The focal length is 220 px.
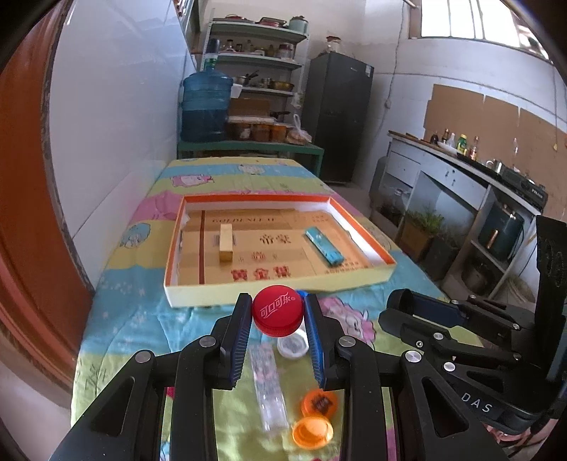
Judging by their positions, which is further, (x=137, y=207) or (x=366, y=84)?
(x=366, y=84)

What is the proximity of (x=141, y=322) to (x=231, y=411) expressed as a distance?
0.420ft

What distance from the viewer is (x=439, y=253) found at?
1.073 m

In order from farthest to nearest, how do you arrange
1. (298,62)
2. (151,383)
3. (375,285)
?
(298,62) → (375,285) → (151,383)

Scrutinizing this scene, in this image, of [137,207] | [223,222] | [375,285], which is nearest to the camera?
[375,285]

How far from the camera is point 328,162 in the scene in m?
2.183

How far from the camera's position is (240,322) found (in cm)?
9.4

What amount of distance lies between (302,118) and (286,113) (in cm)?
26.9

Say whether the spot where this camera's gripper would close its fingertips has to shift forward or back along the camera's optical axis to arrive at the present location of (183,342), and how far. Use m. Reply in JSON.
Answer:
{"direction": "forward", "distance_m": 0.049}

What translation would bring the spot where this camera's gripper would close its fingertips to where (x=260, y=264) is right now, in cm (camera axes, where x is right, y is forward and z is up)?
(-2.5, 15.8, 0.6)

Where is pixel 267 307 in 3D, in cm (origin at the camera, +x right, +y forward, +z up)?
(-0.7, 11.7, -3.6)

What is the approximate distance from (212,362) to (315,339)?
0.138 ft

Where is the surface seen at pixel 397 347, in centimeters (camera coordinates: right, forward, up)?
(13.3, 20.1, -11.9)

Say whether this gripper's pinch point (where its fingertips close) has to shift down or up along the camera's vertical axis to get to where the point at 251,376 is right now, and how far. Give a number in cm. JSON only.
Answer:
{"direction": "down", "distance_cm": 8.4}

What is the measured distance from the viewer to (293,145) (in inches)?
44.71

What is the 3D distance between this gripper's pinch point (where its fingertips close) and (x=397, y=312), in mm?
84

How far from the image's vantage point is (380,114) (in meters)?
1.928

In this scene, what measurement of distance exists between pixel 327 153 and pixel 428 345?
90.12 inches

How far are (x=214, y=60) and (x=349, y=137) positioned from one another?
1689mm

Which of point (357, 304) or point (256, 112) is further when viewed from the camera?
point (256, 112)

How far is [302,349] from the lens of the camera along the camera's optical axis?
0.619 ft

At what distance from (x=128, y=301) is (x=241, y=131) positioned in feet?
3.574

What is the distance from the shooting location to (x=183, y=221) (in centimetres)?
34.4

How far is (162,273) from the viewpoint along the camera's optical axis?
0.813 ft

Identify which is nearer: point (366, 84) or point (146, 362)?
point (146, 362)

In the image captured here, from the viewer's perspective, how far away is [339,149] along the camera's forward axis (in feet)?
6.990

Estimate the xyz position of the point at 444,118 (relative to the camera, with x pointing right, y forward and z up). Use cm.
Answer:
(138.9, 121.1, 104.5)
